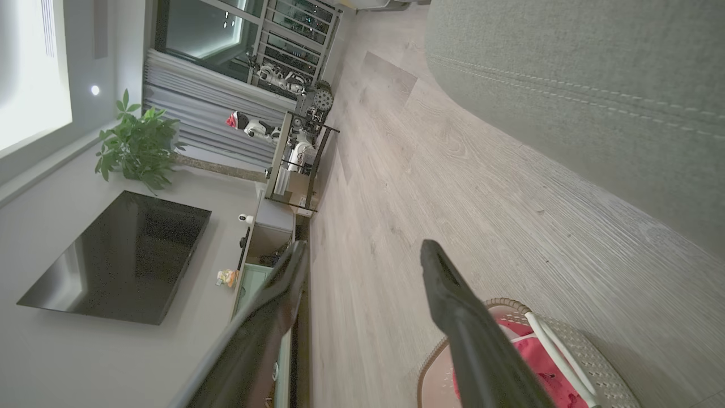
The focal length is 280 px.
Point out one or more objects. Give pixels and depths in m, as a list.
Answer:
- dark screen (125, 255): 2.005 m
- plant (139, 142): 2.959 m
- cluttered shelf (300, 153): 3.125 m

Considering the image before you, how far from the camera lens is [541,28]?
20.5 centimetres

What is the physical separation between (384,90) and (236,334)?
1687 mm

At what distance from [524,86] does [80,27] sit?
4.118m

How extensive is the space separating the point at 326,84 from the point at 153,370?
10.338 feet

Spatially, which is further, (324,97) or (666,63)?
(324,97)

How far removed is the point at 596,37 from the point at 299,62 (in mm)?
4063

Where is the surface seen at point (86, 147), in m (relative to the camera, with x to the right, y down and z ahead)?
(-2.891, -0.604, 2.882)

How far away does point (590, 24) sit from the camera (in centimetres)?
16.7

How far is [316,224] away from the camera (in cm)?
237.1

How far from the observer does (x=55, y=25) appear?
2375mm

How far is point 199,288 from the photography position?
6.678 ft

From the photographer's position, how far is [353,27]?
311.0 cm

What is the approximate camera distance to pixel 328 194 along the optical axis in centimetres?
223.8

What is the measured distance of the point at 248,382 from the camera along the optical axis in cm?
6.8

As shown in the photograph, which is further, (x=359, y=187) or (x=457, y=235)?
(x=359, y=187)

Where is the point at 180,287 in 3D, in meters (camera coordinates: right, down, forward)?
(-1.284, 0.589, 1.990)

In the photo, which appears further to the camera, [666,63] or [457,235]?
[457,235]
